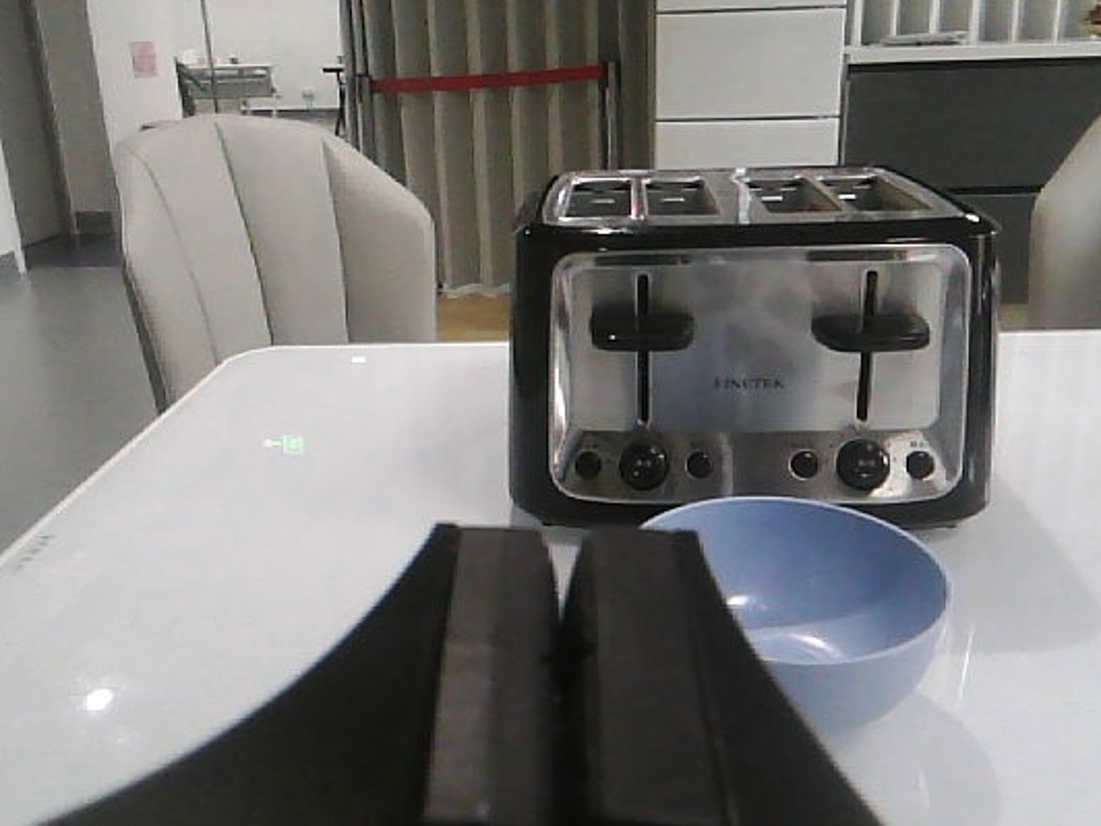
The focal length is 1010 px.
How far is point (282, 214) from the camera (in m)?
1.585
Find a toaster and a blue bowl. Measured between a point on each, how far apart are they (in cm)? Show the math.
Toaster: pixel (733, 332), depth ≈ 52.7 cm
Blue bowl: pixel (835, 593), depth ≈ 46.7 cm
Offset across the image ≈ 12.7 cm
Depth offset = 52.7 - 46.7 = 6.0 cm
Distance = sqrt(offset across the image^2 + depth offset^2) = sqrt(12.7^2 + 6.0^2) = 14.0 cm
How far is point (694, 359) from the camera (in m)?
0.533
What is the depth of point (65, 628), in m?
0.499
